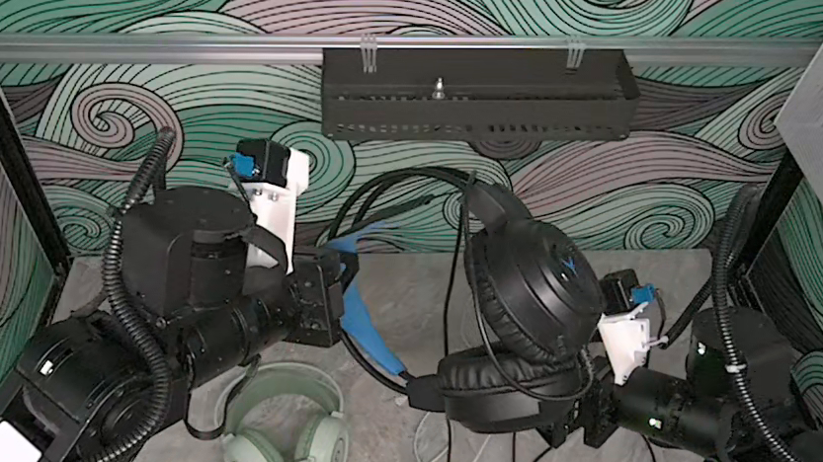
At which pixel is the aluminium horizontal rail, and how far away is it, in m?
(3, 50), 0.969 m
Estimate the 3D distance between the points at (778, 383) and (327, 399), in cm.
59.6
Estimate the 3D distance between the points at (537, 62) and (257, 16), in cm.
38.6
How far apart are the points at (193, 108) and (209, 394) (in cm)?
42.7
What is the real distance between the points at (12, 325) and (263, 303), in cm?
81.4
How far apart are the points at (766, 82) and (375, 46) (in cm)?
57.5
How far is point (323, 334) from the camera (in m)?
0.513
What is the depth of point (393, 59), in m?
0.976
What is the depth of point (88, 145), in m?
1.125
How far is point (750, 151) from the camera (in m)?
1.141
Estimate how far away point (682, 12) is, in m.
0.964
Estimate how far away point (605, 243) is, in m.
1.281
